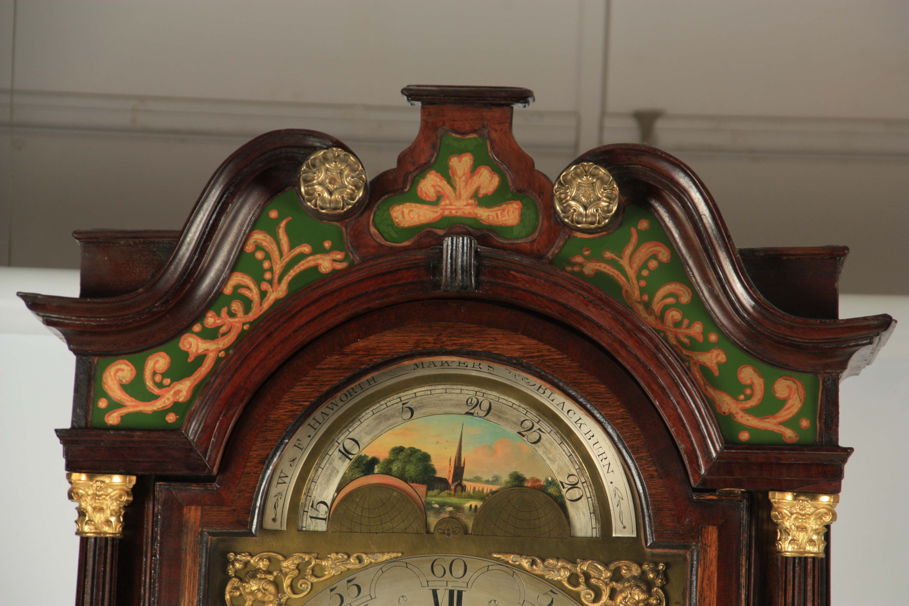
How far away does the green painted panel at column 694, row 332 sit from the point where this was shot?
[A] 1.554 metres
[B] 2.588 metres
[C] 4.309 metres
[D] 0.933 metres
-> [D]
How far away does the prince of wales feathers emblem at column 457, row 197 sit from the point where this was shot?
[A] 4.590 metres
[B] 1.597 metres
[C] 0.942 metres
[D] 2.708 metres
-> [C]
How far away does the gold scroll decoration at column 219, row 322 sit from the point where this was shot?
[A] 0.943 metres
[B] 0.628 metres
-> [A]
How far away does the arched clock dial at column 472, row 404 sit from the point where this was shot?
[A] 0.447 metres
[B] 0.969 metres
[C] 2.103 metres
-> [B]
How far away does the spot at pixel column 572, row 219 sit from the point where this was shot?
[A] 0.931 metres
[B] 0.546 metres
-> [A]
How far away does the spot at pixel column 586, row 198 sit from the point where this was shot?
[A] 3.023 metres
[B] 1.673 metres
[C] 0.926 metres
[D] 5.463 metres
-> [C]
